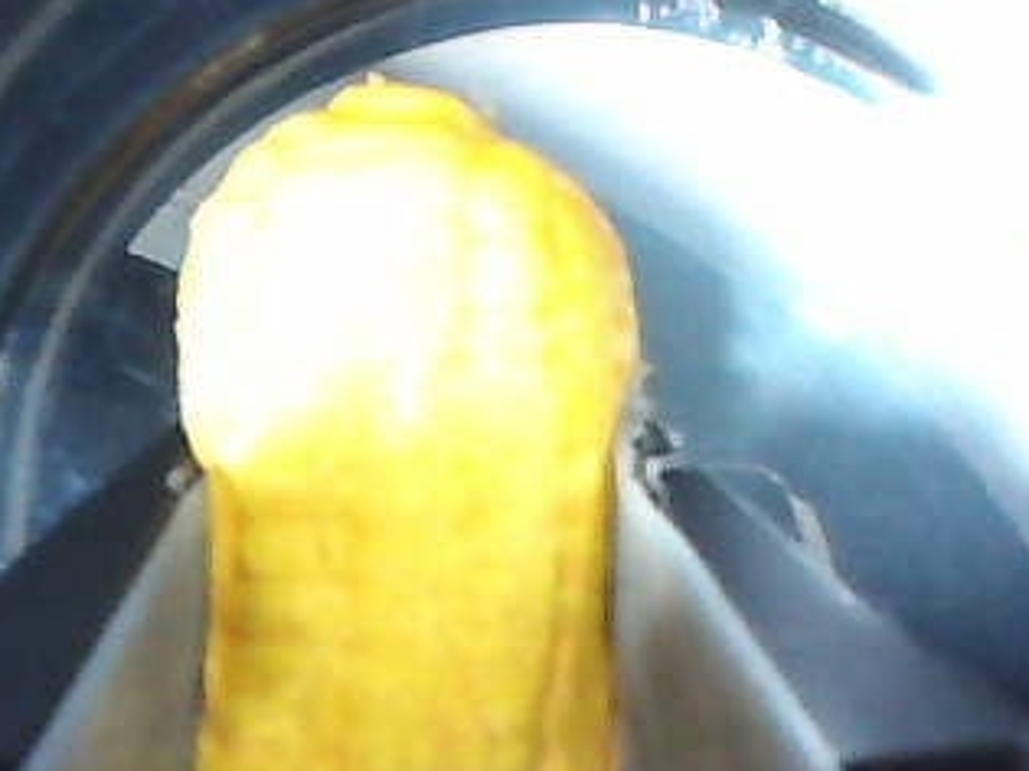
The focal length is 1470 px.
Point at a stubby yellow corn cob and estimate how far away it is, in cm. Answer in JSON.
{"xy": [409, 347], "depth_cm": 11.2}
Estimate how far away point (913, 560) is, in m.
0.163
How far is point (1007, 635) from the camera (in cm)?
16.0
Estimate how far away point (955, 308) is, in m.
0.165
